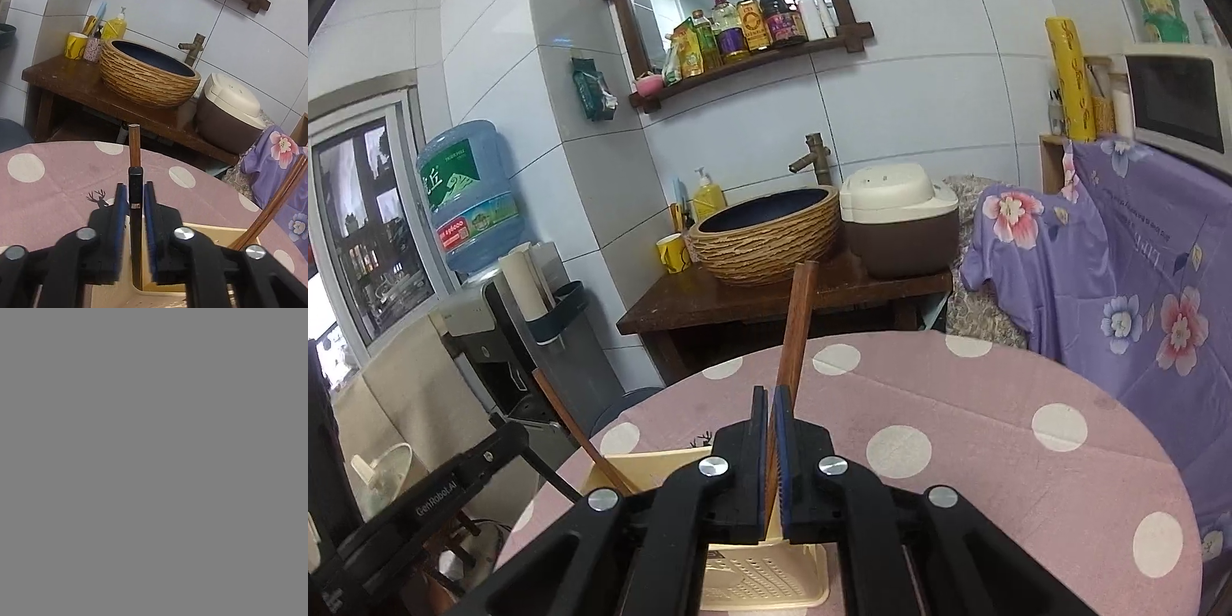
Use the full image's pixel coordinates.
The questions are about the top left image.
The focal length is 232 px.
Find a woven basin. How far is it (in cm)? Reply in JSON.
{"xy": [150, 77], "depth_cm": 69.0}
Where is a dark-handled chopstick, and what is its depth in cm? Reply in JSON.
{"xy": [135, 179], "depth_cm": 12.0}
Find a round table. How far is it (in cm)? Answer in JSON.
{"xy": [59, 190], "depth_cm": 36.4}
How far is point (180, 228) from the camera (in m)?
0.079
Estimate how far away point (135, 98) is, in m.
0.750
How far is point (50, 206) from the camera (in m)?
0.330
